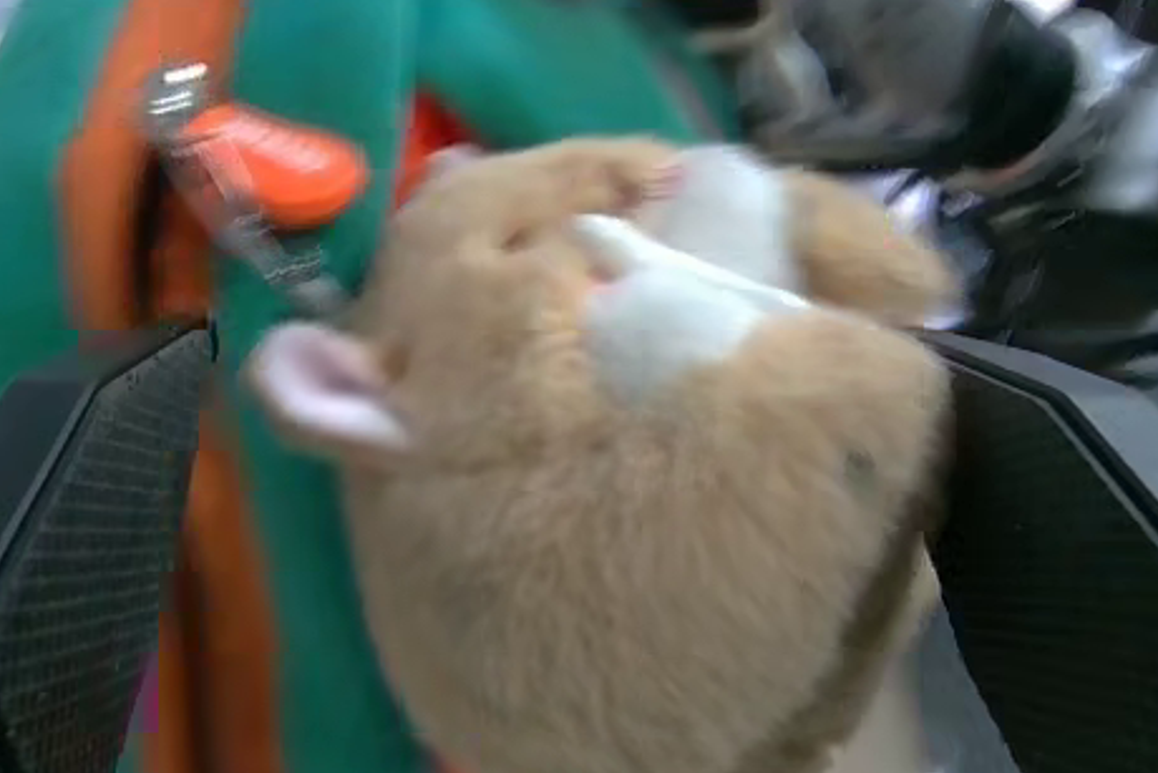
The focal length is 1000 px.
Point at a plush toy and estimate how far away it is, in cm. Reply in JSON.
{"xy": [623, 404], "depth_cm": 8.8}
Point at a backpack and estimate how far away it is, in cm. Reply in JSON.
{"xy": [399, 1], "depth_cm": 13.1}
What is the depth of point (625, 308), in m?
0.093
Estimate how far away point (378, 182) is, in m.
0.122
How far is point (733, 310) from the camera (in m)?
0.091
